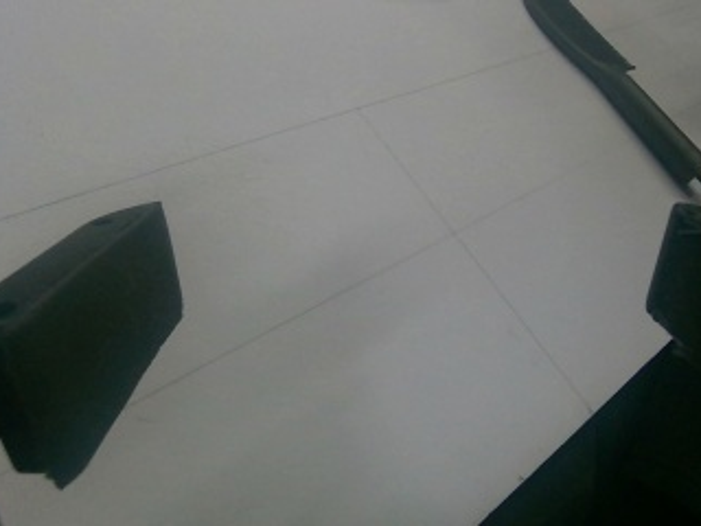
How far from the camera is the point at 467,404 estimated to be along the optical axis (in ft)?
0.657

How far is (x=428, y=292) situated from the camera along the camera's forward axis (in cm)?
22.3

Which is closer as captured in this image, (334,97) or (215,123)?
(215,123)

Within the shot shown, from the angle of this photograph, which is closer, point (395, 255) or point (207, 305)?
point (207, 305)

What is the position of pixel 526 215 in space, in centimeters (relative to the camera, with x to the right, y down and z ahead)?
(9.9, -2.6, 25.9)

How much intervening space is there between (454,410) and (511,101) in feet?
0.684

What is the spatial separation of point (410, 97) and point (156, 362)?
0.203 m

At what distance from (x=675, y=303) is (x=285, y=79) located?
0.789 feet

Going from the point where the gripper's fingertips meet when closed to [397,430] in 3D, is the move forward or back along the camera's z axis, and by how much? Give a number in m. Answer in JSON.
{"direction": "forward", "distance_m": 0.082}

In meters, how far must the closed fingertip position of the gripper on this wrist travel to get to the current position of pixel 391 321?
0.109

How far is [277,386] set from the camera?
188 mm

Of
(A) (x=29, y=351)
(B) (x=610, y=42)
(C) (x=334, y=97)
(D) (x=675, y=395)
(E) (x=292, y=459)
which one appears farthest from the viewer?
(B) (x=610, y=42)

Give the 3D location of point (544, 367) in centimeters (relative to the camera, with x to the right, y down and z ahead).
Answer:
(9.1, 4.9, 21.7)

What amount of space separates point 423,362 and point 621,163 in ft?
0.671

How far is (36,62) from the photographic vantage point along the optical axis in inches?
9.39

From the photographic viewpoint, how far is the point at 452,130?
11.00 inches

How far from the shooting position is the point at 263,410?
183 millimetres

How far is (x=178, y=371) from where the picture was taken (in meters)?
0.183

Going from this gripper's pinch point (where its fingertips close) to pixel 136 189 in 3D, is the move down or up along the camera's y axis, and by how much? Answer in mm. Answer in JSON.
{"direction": "up", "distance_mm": 28}

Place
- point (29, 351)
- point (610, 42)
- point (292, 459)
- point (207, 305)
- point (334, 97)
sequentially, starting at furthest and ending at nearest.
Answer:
point (610, 42) → point (334, 97) → point (207, 305) → point (292, 459) → point (29, 351)

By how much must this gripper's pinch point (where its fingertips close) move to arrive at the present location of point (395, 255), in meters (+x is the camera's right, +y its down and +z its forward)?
(0.010, 0.001, 0.122)

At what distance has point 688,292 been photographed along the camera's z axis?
7.4 centimetres

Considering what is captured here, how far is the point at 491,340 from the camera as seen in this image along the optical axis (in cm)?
21.7

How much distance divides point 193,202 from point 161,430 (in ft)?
0.324

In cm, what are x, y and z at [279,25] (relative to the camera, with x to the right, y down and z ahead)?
(-4.3, -14.4, 29.1)

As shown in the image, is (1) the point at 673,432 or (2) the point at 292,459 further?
(1) the point at 673,432

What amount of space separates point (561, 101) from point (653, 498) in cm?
24.5
